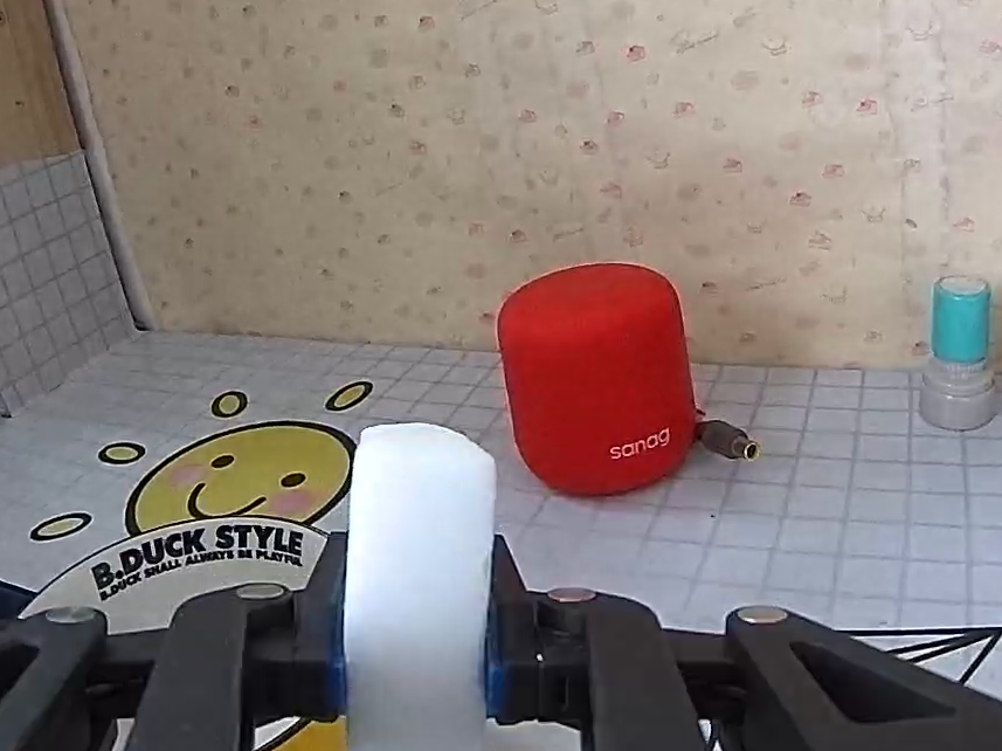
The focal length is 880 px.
Can you estimate how wide the red cylindrical speaker actually is in centimeters? A rough figure will do. Just the number.
Answer:
7
For the white sponge block and the red cylindrical speaker, which is farther from the camera?
Answer:
red cylindrical speaker
Please compute the straight-line distance between the red cylindrical speaker at (x=592, y=345) and the white sponge block at (x=422, y=498). Measure in centimeters. A rough figure will do. Just the number.
Answer:
24
